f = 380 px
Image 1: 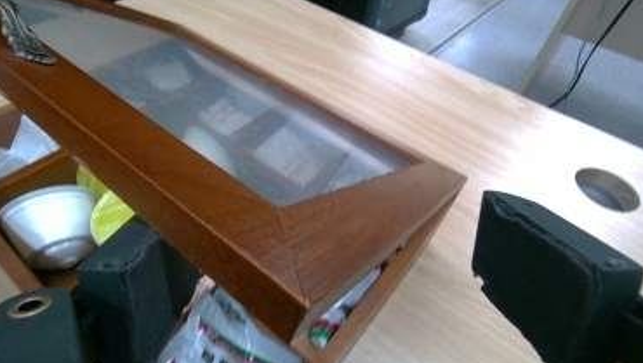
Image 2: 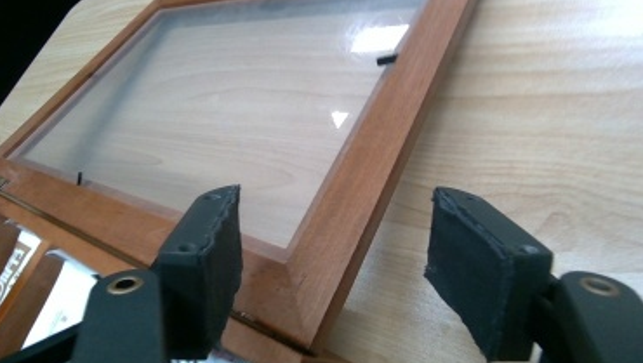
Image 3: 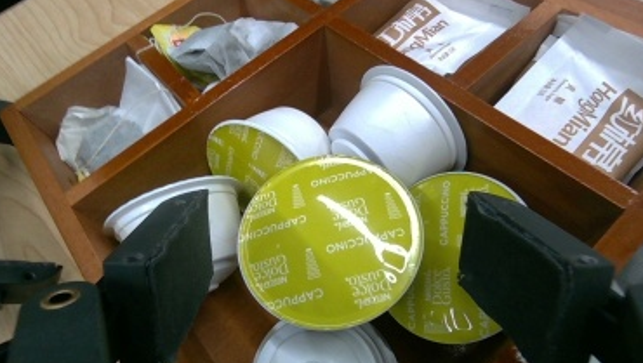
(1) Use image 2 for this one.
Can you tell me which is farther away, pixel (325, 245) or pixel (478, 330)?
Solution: pixel (325, 245)
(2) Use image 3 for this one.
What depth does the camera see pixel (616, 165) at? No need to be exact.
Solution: approximately 12 cm
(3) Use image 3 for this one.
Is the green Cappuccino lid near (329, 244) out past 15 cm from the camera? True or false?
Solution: false
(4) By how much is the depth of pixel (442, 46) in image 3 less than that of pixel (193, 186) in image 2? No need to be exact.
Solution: 4 cm
